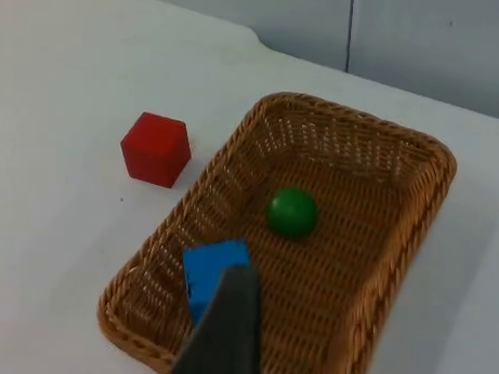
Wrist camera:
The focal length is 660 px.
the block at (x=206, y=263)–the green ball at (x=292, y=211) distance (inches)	3.8
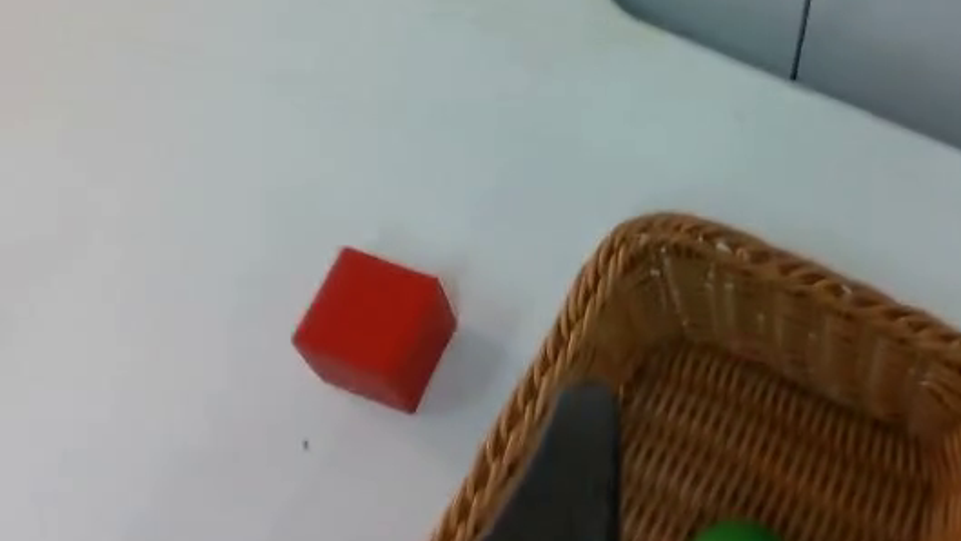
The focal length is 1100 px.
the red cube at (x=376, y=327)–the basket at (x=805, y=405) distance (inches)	7.3
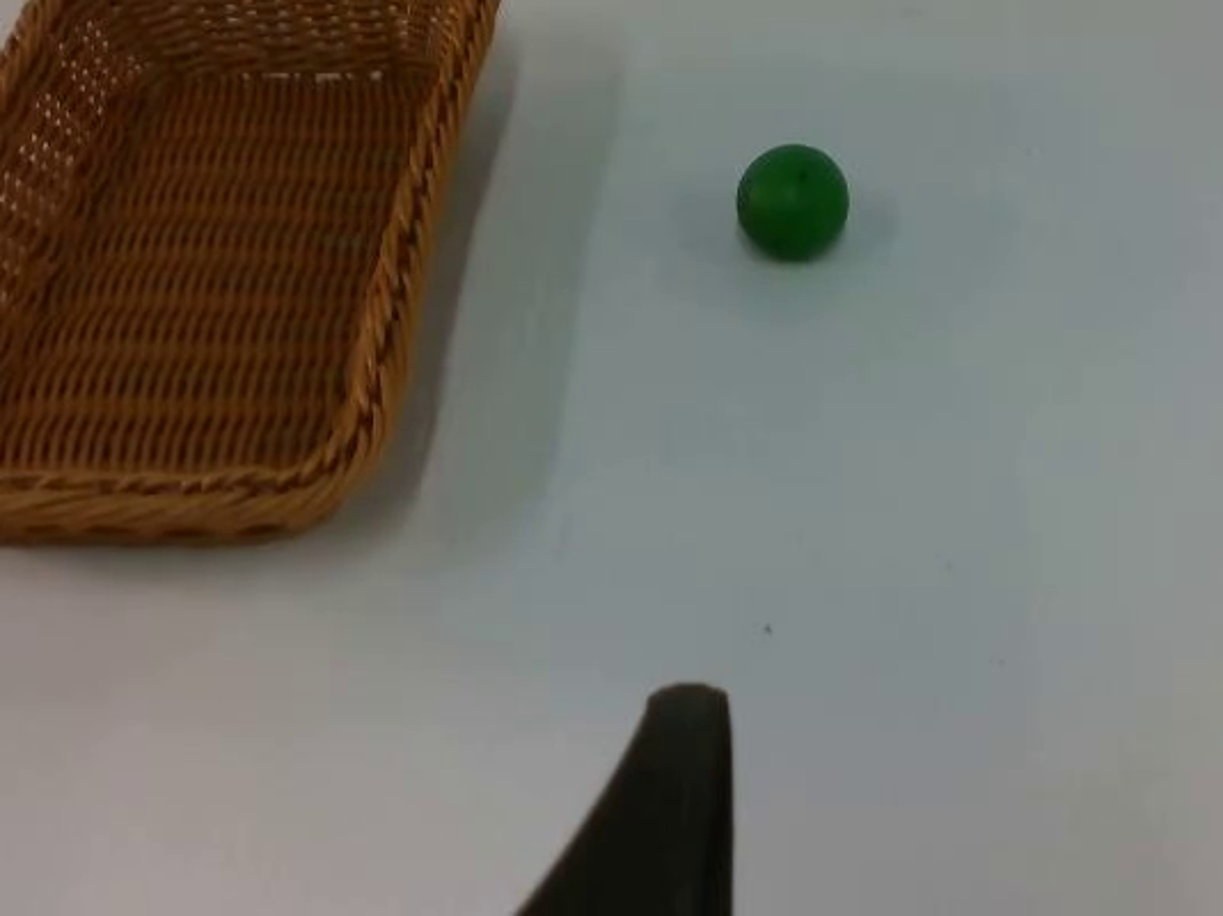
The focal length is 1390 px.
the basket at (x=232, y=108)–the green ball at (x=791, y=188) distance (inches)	9.9
